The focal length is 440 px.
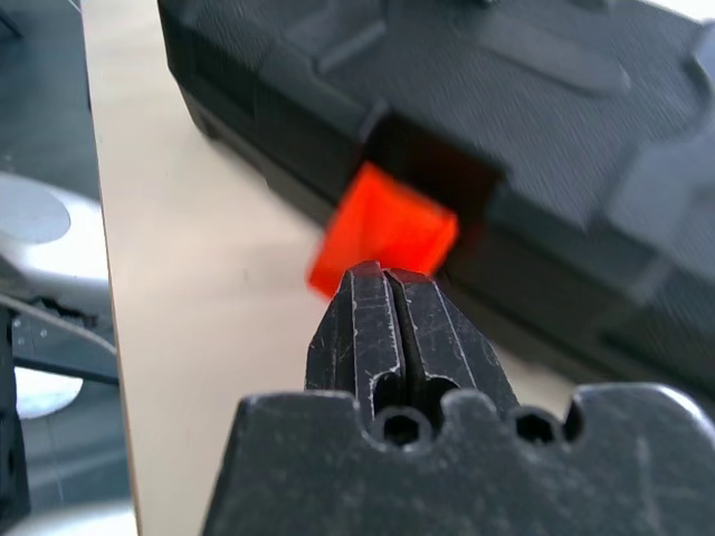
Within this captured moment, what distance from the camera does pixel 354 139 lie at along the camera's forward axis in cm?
12.2

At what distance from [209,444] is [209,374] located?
2.2 cm

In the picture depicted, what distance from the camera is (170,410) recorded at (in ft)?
0.457

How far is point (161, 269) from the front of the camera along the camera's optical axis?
0.165m

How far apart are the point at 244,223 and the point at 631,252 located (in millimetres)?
133

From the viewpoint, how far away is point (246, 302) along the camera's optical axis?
160mm

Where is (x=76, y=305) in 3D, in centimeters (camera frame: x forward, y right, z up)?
(33.6, -21.2, -2.8)

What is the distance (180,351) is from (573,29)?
16.7 centimetres

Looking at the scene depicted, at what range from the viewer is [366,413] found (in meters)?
0.060

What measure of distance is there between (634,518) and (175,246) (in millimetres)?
163

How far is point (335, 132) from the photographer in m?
0.125

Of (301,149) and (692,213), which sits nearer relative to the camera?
(692,213)

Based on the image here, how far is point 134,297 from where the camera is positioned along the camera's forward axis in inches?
6.23

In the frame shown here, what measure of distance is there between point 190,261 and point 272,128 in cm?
6.0

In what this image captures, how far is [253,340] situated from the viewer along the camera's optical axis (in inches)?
6.01

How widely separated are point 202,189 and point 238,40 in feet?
0.219

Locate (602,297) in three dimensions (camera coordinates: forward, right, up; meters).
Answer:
(0.103, 0.058, -0.007)

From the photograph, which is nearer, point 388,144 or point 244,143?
point 388,144

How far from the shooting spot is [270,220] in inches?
7.07

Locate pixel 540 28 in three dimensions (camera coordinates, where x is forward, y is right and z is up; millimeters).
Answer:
(142, 60, 77)

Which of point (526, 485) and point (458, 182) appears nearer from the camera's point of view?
point (526, 485)

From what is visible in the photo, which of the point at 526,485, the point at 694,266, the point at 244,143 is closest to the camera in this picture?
the point at 526,485

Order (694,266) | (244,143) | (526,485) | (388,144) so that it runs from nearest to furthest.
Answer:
(526,485), (694,266), (388,144), (244,143)
